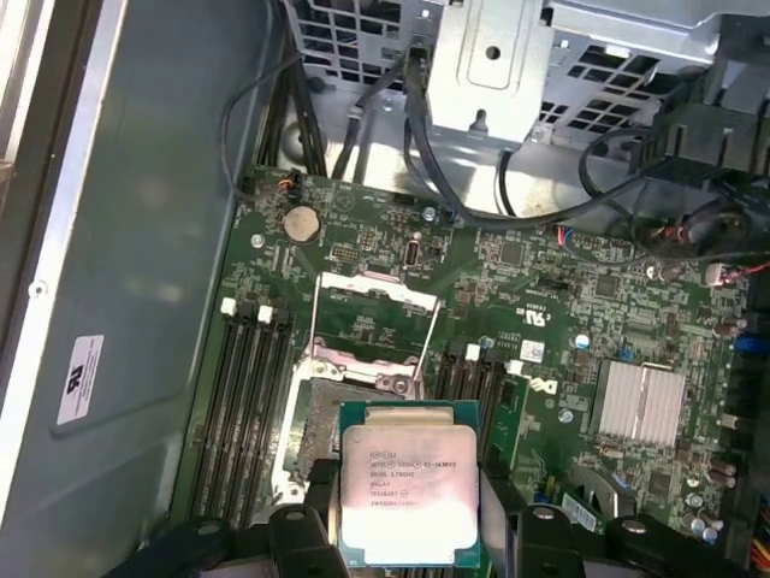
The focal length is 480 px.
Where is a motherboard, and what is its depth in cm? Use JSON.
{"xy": [594, 366], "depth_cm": 27.6}
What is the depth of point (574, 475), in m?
0.245
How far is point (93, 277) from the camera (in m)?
0.158
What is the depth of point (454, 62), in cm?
20.0
